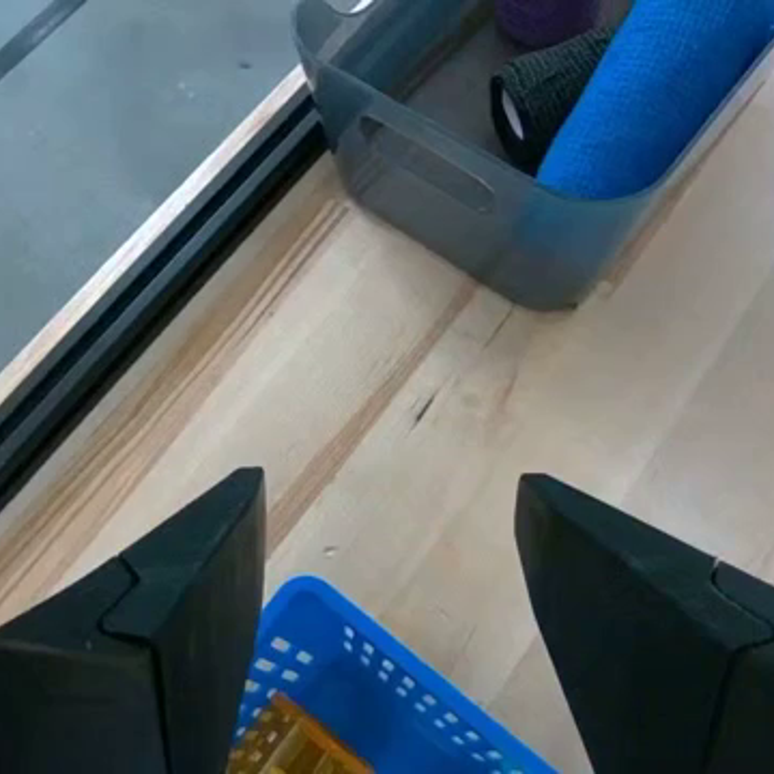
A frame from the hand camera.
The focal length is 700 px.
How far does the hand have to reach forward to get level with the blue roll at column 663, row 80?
158 millimeters

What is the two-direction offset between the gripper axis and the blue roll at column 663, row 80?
right by 102 millimeters and up by 75 millimeters

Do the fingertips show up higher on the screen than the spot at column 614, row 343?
no

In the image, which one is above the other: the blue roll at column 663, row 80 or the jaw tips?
the blue roll at column 663, row 80

